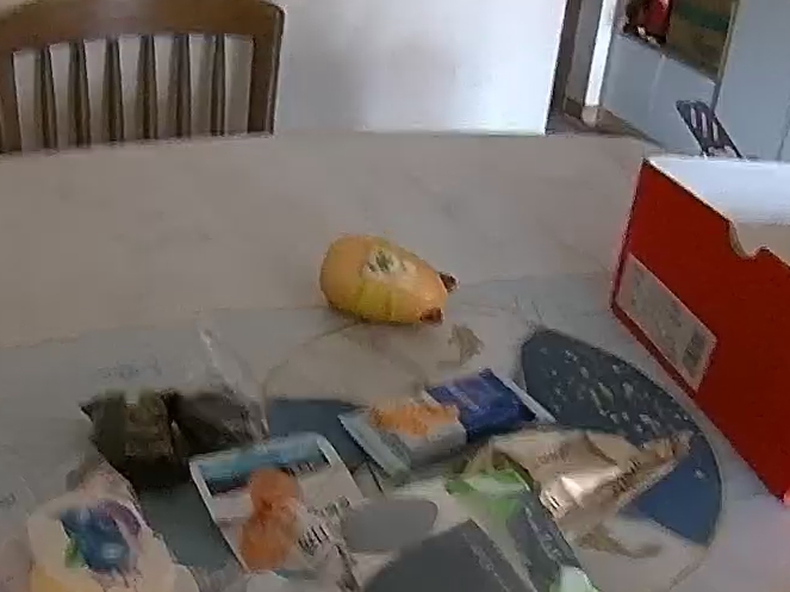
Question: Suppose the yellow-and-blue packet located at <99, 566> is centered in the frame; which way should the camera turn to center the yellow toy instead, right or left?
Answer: Right

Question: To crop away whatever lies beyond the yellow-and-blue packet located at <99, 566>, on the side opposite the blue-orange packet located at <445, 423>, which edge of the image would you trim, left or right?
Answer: Left

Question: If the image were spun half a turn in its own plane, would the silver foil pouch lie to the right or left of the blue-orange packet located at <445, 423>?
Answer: Left

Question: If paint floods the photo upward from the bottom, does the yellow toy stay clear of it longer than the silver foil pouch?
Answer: Yes

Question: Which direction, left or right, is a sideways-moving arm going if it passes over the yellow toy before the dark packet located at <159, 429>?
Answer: Left

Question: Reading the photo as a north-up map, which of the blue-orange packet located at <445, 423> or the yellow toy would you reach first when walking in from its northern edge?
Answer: The yellow toy

